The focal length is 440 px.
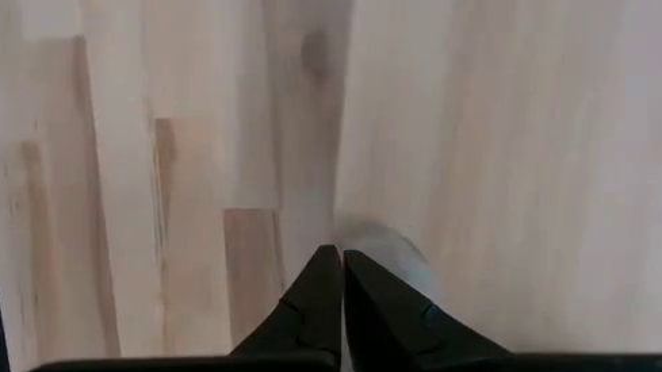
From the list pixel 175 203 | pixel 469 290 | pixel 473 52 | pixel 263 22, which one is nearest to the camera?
pixel 473 52

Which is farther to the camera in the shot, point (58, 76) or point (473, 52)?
point (58, 76)

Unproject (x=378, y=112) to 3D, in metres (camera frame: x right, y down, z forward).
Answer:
(0.026, -0.041, 0.246)

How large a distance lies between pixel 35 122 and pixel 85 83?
4.9cm

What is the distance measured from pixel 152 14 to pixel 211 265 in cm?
17.7

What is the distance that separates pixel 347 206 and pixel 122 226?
17.1cm

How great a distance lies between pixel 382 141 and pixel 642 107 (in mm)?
137

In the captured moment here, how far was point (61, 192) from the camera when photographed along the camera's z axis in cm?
30.8

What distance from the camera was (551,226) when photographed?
9.90 inches

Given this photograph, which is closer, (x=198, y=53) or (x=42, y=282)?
(x=198, y=53)

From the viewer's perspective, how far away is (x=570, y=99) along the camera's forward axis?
0.788 ft

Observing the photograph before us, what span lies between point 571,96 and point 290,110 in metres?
0.164

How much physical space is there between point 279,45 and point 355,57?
0.222ft

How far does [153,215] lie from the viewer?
0.308m

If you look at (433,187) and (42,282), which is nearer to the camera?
(433,187)

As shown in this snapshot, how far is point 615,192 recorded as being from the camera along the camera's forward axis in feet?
0.810

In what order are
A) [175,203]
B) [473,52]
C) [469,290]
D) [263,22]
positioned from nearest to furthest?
[473,52] < [469,290] < [263,22] < [175,203]

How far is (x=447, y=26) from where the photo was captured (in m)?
0.237

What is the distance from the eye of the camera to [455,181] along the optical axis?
0.820 ft

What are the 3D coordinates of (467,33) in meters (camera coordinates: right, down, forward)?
(0.072, -0.081, 0.237)

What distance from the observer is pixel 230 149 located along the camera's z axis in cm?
29.8

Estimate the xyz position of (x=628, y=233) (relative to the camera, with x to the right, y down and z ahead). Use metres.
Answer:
(0.165, 0.026, 0.250)

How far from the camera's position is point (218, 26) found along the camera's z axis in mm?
284
